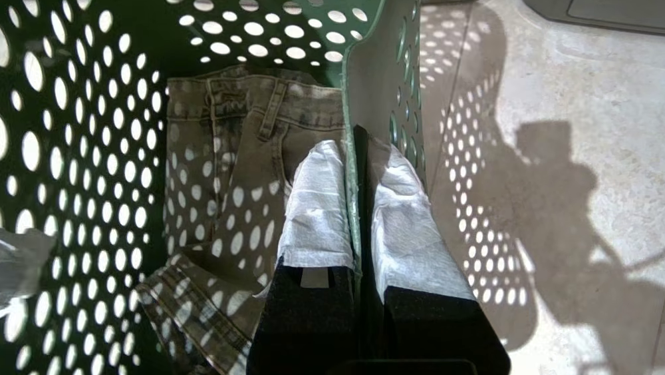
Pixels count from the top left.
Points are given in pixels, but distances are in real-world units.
1. Say how far the point at <94, 19> is from the point at <338, 176>.
180 mm
2. Is the point at <181, 33> in excess of 500 mm from the lens?
No
3. From this vantage point, how far off is the point at <94, 19>?
207 mm
4. How much distance lies between the point at <365, 204> and the point at <306, 28>, point to point?
201 mm
5. Compute the depth of the point at <156, 22> in camera coordinates.
238 mm
6. Compute the depth of the point at <338, 176> in camera coordinates.
102 mm
7. Check: the point at <306, 28> nearer than 600 mm to camera?
Yes
